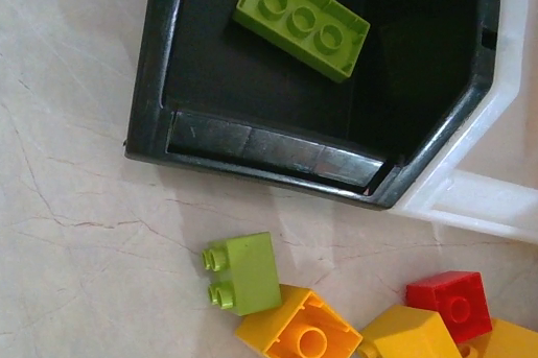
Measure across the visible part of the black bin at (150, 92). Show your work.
Real size ≈ 12.3 cm
Edges: (133, 98), (483, 98)
Size in the image = 483 - 133 = 350 px
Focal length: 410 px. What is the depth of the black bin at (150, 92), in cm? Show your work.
Distance from the camera = focal length * real size / size in the image = 410 * 12.3 / 350 = 14.4 cm
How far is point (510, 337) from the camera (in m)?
0.215
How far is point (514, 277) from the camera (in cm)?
24.5
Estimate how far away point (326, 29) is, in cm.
20.3
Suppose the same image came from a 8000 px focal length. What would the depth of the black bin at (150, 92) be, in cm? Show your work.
Distance from the camera = focal length * real size / size in the image = 8000 * 12.3 / 350 = 281.1 cm
